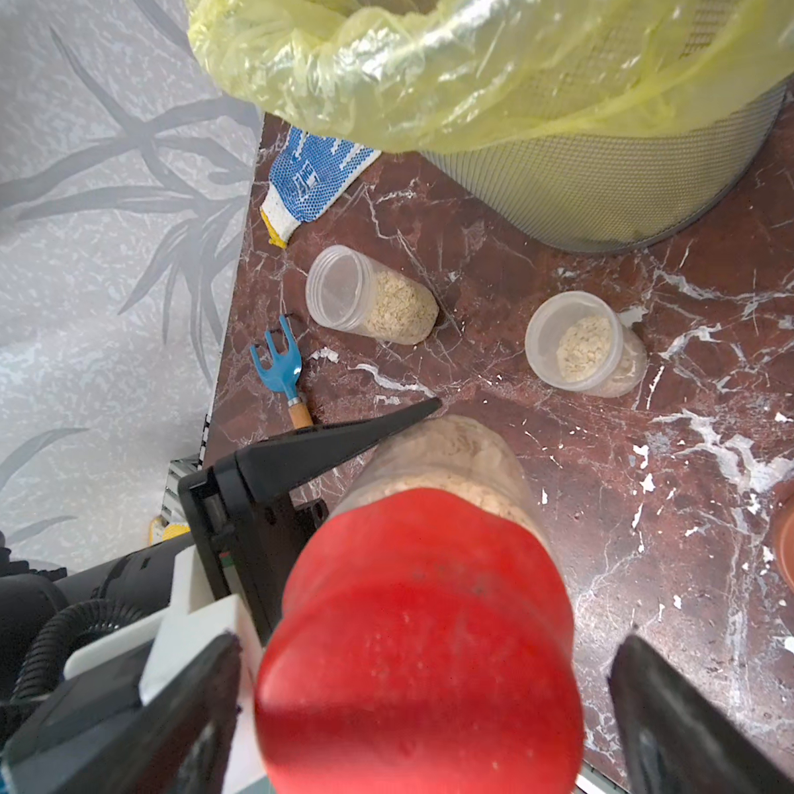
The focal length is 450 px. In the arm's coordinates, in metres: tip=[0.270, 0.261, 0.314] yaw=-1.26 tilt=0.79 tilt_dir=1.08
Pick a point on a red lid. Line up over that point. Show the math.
Red lid: at (421, 687)
Where the gripper would land: (425, 654)
Gap right in the image ≈ 0.011 m
Gap up in the image ≈ 0.004 m
Image right, in the arm's axes = (cos(yaw), sin(yaw)) = (cos(-1.26), sin(-1.26)) = (0.306, -0.952)
Image up, in the arm's axes = (-sin(yaw), cos(yaw)) = (0.952, 0.306)
Move = gap right · image right + gap up · image up = 0.011 · (0.306, -0.952) + 0.004 · (0.952, 0.306) = (0.007, -0.009) m
New position = tip + move = (0.270, 0.261) + (0.007, -0.009) = (0.277, 0.252) m
Distance to move = √(0.007² + (-0.009)²) = 0.011 m
Lined up already (within 0.02 m)? 0.011 < 0.02, so yes
